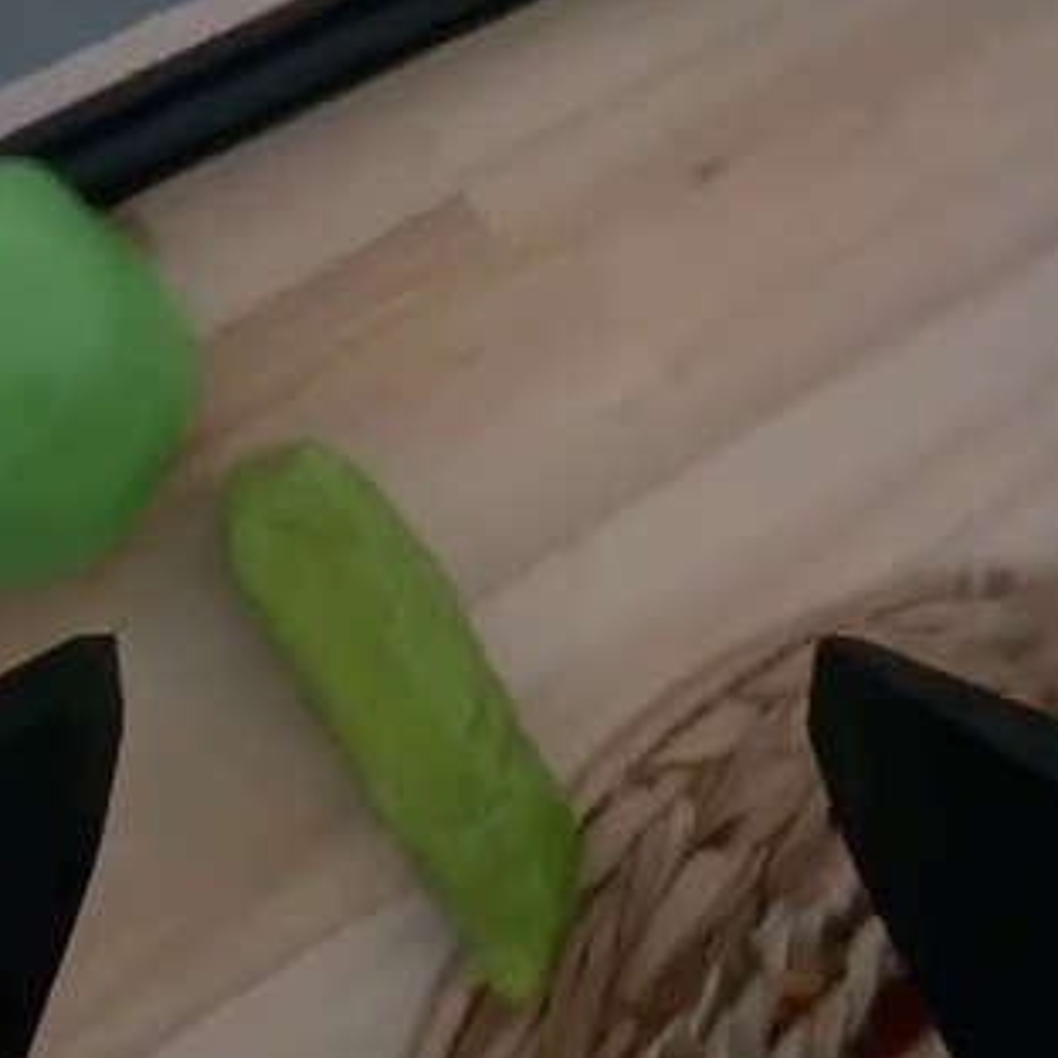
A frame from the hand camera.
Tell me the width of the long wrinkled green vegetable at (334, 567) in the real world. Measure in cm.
3.5 cm
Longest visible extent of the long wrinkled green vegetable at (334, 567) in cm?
12.1 cm
